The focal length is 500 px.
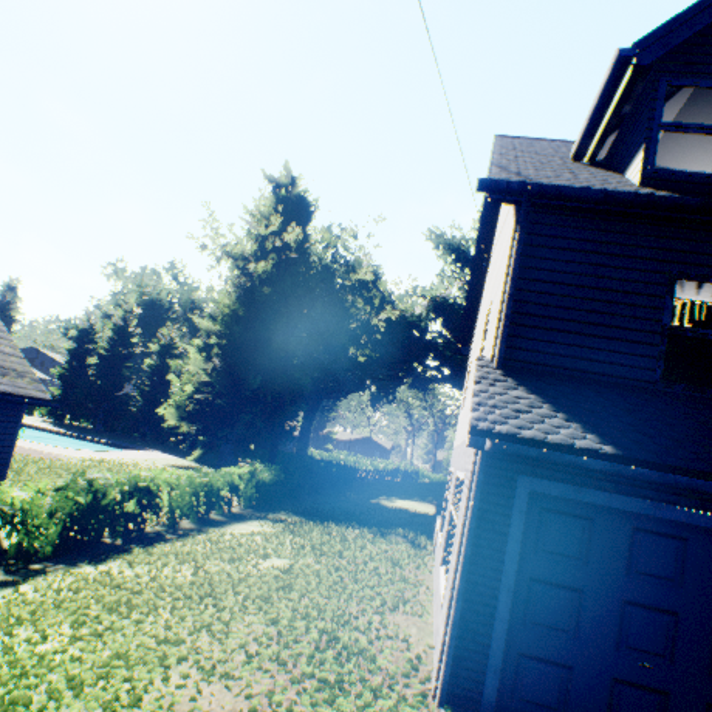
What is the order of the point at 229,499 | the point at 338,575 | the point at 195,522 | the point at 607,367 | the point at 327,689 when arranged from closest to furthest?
1. the point at 327,689
2. the point at 607,367
3. the point at 338,575
4. the point at 195,522
5. the point at 229,499

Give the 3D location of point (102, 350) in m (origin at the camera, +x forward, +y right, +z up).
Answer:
(51.47, -26.36, 0.39)

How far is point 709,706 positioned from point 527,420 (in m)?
4.07

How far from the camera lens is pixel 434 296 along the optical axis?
181 feet

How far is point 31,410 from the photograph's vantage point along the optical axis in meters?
54.9

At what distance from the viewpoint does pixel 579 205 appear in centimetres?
695

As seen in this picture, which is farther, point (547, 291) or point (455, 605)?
point (547, 291)

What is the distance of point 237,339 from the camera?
3804cm

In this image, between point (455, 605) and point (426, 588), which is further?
point (426, 588)

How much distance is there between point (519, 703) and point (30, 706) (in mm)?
5651

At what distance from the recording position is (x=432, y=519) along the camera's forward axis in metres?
25.3

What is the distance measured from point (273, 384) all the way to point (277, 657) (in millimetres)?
31553

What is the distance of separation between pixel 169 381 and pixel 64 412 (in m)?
12.3

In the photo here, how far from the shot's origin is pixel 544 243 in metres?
7.08

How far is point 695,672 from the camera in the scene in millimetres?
5749

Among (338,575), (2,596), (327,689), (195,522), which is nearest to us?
(327,689)

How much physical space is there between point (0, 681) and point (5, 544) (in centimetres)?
736

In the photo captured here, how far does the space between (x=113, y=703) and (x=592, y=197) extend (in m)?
8.39

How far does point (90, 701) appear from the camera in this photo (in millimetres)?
5174

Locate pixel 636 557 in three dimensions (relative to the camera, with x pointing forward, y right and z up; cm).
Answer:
(611, 353, -256)

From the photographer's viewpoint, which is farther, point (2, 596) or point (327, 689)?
point (2, 596)

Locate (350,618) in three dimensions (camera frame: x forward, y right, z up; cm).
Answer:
(818, -10, -449)

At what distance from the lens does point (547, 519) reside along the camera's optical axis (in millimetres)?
6361
